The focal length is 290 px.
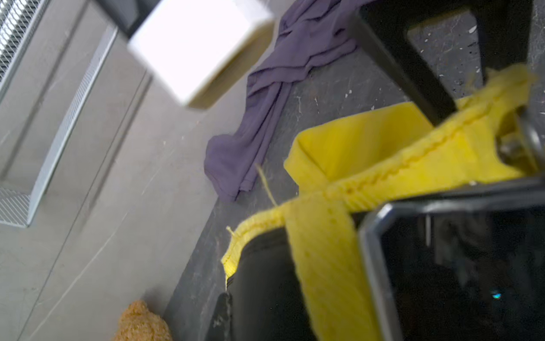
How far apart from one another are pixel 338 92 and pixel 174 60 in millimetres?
389

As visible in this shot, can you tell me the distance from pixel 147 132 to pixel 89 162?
0.348ft

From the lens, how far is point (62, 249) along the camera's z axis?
477mm

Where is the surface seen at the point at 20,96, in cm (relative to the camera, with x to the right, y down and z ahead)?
(-37.8, -10.3, 39.1)

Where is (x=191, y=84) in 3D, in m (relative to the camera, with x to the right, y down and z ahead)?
(-0.020, -0.020, 0.070)

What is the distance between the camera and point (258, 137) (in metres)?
0.51

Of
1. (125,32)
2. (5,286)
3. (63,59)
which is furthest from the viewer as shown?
(5,286)

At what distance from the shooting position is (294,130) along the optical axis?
47.3 cm

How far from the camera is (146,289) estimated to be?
0.57m

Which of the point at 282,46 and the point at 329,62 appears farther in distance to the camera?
the point at 282,46

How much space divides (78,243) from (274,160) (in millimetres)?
369

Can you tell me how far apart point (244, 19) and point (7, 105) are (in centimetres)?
50.3

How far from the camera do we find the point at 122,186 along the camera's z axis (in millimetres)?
502

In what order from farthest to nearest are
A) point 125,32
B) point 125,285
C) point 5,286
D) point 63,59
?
1. point 125,285
2. point 5,286
3. point 63,59
4. point 125,32

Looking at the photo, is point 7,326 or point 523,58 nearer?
point 523,58

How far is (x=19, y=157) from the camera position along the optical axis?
0.41 meters

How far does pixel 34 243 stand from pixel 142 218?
0.17 meters

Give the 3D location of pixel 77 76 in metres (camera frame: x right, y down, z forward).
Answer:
(-0.310, -0.140, 0.421)

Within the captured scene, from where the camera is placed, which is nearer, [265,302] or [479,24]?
[265,302]

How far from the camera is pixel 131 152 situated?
0.49 m

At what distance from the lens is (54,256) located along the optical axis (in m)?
0.47

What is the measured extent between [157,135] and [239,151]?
15.5cm

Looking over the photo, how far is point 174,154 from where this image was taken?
0.54 m
